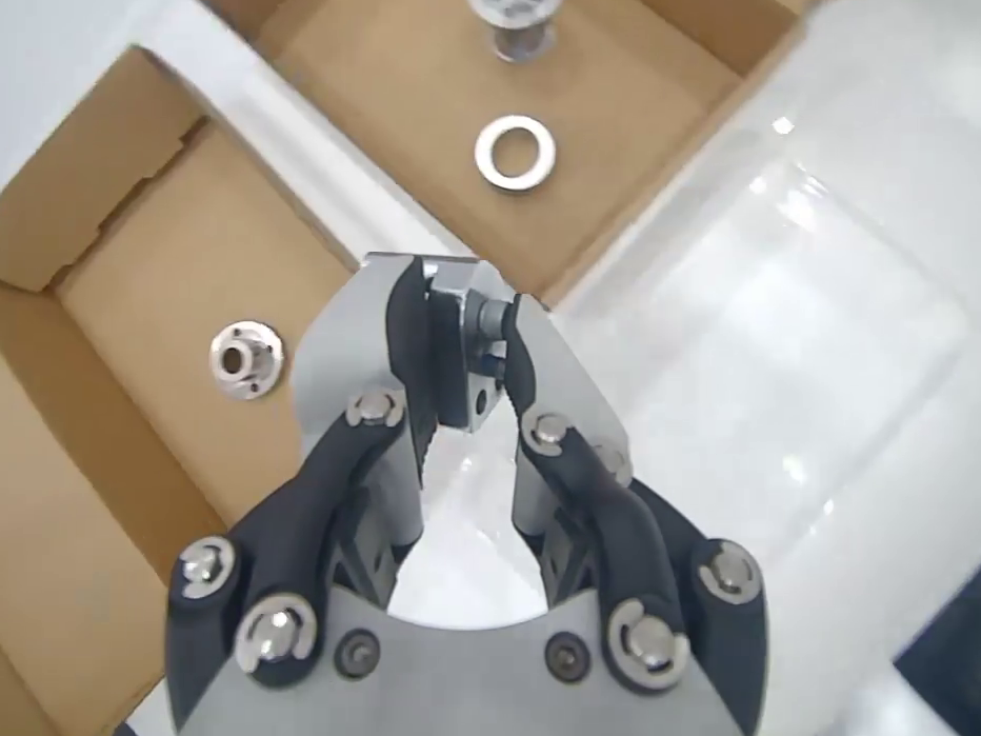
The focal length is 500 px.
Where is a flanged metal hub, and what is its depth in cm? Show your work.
Location: (251, 359)
Opposite edges: (247, 320), (247, 399)
Size in pixels = 399 - 320 = 79 px
Real size ≈ 5.7 cm
Distance from the camera = focal length · real size / size in pixels = 500 · 5.7 / 79 = 36.1 cm
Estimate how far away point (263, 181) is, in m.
0.367
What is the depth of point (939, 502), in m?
0.282
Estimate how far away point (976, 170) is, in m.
0.287
